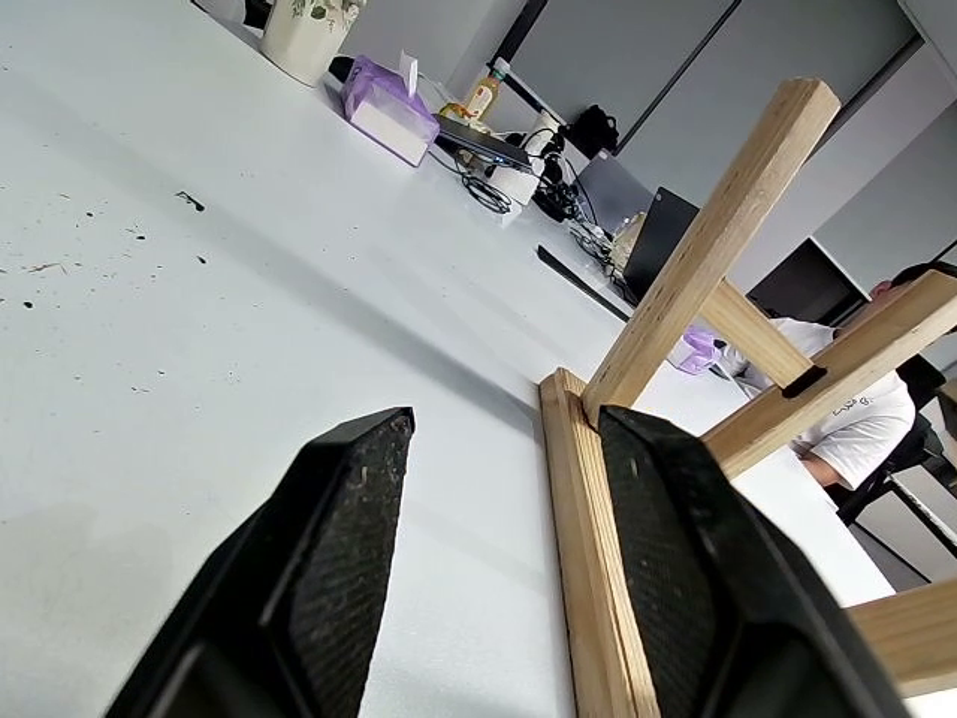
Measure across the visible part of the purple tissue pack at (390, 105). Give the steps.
Real size ≈ 7.3 cm
Opposite edges: (370, 137), (405, 85)
Size in pixels = √((405 − 370)² + (137 − 85)²) = 63 px
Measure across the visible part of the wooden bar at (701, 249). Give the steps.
Real size ≈ 3.0 cm
Opposite edges: (684, 238), (729, 267)
Size in pixels = √((729 − 684)² + (267 − 238)²) = 54 px
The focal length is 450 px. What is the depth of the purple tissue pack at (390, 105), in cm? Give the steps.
Distance = focal length × real size ÷ size in pixels = 450 × 7.3 ÷ 63 = 52.1 cm
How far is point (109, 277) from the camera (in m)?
0.17
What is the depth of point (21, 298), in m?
0.14
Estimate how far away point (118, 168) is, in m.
0.21
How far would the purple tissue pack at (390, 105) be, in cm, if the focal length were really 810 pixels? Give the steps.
Distance = focal length × real size ÷ size in pixels = 810 × 7.3 ÷ 63 = 93.9 cm
